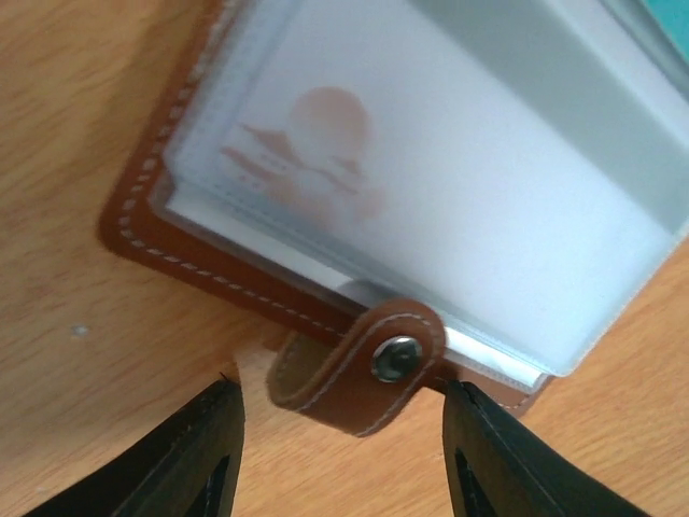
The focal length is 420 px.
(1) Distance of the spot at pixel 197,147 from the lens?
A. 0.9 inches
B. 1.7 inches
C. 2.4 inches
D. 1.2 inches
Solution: C
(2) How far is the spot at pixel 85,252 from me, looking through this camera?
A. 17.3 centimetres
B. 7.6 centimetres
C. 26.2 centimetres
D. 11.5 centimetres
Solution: B
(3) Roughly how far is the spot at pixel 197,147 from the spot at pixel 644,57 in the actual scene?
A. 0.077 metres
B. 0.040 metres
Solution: A
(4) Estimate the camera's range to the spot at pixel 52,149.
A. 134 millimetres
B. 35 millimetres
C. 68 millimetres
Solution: C
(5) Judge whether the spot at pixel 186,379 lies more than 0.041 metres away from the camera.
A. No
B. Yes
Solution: B
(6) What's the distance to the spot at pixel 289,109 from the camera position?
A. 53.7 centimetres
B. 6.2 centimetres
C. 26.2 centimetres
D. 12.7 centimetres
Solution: B
